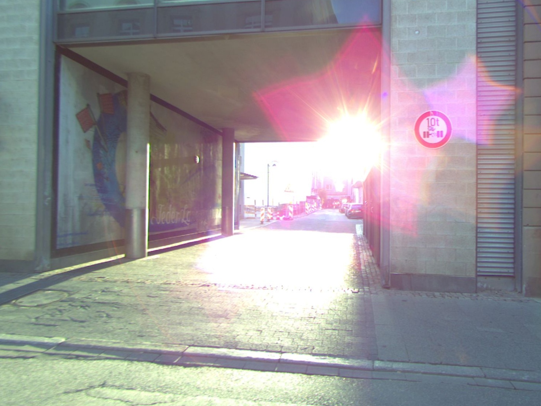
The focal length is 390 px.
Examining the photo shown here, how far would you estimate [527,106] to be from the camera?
5.56 meters

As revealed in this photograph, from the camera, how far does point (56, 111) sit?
25.4 feet

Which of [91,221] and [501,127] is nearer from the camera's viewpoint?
[501,127]

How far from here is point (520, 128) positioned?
5.76 metres

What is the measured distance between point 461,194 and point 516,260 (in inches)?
52.8

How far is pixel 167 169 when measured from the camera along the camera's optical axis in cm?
1210

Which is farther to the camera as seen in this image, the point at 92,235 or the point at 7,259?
the point at 92,235

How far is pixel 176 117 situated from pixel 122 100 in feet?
9.74

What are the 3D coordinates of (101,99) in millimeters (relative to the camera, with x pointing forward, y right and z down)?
(9021, -3795, -2265)

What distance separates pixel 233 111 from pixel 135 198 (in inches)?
205

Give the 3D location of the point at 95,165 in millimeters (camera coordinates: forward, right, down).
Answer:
(8873, -3859, -793)

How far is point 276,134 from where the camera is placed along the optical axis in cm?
1751

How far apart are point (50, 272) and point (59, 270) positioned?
0.24m

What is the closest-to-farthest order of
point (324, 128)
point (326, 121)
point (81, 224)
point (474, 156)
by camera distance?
1. point (474, 156)
2. point (81, 224)
3. point (326, 121)
4. point (324, 128)

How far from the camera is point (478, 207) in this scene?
19.1ft

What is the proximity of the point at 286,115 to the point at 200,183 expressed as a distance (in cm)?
403

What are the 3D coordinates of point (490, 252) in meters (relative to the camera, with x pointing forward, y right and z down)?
(5.92, 3.48, 0.76)

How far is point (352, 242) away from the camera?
44.0ft

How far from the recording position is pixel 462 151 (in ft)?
19.1

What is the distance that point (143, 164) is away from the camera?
937cm

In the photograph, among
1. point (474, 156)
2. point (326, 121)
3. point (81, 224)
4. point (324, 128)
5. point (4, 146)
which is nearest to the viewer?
point (474, 156)

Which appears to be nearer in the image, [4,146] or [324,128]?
[4,146]

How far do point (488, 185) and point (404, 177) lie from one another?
1.33 metres
